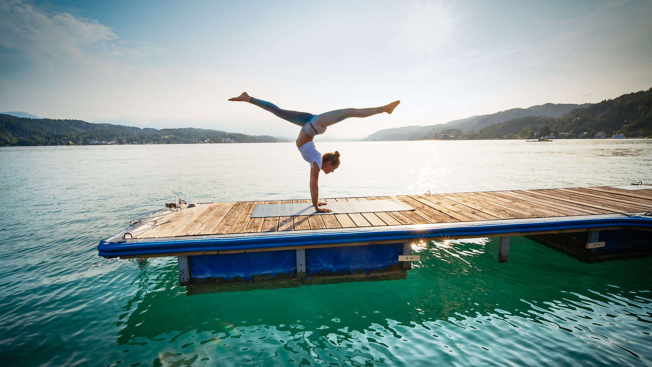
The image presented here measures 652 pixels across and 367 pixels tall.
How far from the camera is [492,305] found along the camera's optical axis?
18.2 feet

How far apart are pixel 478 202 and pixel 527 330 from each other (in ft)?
12.8

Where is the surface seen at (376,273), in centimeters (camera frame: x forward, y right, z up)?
(619, 120, -214)

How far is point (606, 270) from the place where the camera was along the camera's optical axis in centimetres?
669

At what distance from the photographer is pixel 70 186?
2027 cm

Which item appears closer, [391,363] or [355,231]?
[391,363]

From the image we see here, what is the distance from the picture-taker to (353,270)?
6.13 meters

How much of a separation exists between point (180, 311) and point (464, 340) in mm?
5537

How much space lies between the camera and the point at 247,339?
474 cm

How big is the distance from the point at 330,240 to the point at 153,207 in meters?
12.2

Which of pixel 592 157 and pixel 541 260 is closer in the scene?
pixel 541 260

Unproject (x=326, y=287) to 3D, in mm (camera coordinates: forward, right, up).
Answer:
(6165, 5, -2468)

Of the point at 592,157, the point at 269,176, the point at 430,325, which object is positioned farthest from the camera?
the point at 592,157

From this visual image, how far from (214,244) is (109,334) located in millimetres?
2485

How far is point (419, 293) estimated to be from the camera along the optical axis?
19.7ft

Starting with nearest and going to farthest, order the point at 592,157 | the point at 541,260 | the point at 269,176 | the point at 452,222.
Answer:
the point at 452,222 → the point at 541,260 → the point at 269,176 → the point at 592,157

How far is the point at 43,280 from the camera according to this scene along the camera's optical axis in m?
6.71

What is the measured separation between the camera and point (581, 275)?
6.55 metres

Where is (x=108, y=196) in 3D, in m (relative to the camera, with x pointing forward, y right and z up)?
(16.52, -13.59, -0.84)

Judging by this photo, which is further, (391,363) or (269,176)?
(269,176)

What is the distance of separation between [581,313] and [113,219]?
1603 cm

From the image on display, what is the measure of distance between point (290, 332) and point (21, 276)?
752 centimetres

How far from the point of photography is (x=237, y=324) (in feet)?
16.8
